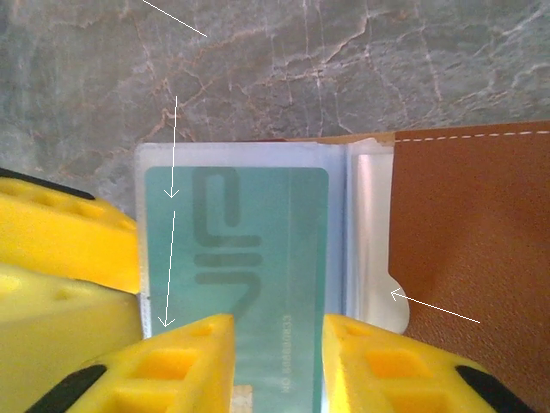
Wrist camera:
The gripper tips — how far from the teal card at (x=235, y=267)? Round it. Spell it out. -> Two centimetres
